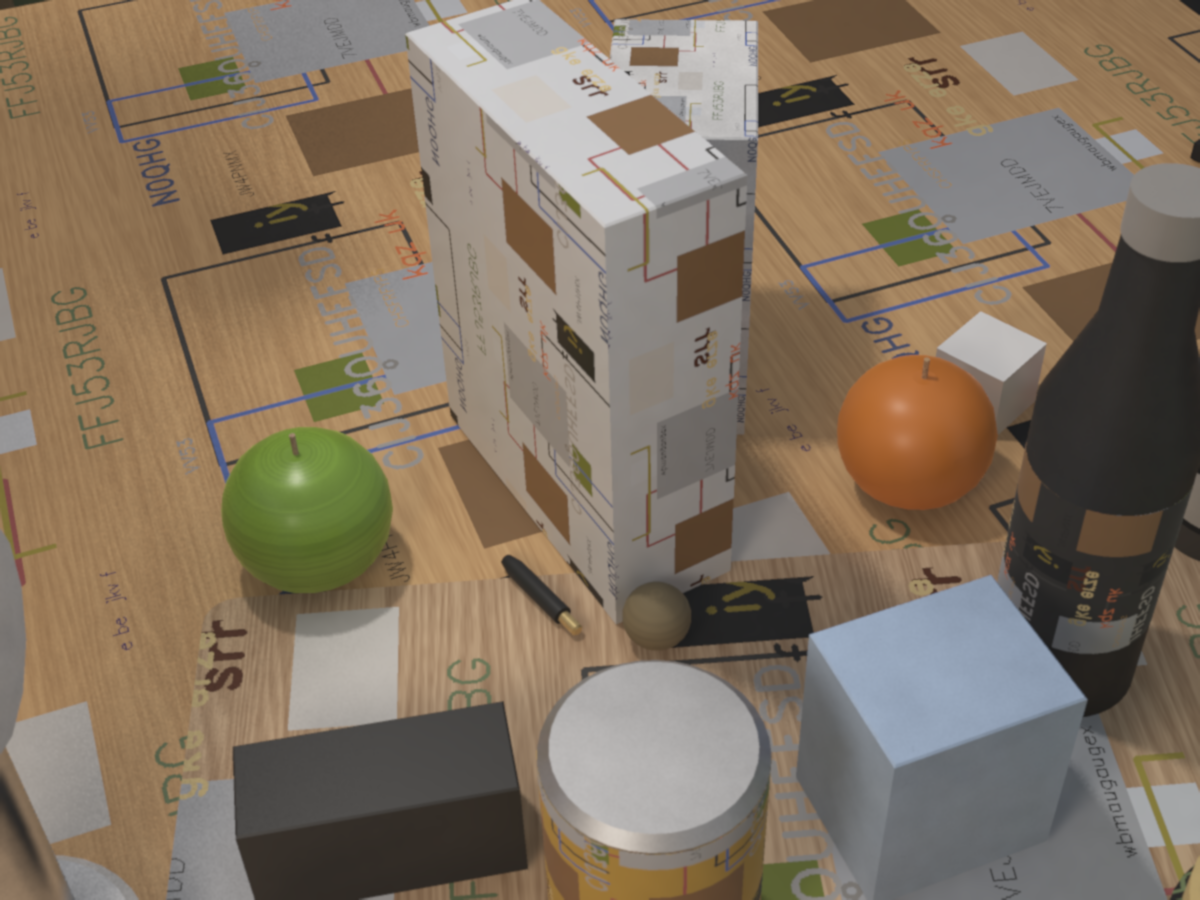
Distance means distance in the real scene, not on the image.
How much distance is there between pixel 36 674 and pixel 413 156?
402 millimetres

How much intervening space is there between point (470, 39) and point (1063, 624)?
0.32m

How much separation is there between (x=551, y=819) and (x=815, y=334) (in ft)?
1.26

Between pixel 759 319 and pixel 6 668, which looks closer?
pixel 6 668

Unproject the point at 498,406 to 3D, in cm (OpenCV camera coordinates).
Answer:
(-4.5, -1.9, 72.3)

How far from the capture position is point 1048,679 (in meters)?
0.56

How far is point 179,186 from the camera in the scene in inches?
37.14

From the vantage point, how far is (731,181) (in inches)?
22.51

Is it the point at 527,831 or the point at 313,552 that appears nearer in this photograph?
the point at 527,831

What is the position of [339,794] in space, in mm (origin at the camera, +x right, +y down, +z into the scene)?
(-91, 120, 574)

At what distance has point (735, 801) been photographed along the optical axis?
49.9cm

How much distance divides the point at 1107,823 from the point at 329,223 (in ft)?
1.72

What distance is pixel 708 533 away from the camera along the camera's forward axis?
68.9cm

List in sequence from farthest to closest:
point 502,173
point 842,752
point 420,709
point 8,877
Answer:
point 420,709, point 502,173, point 842,752, point 8,877

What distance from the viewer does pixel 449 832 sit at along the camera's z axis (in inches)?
22.97

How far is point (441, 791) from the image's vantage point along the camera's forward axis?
0.57 metres

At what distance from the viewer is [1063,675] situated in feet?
1.84
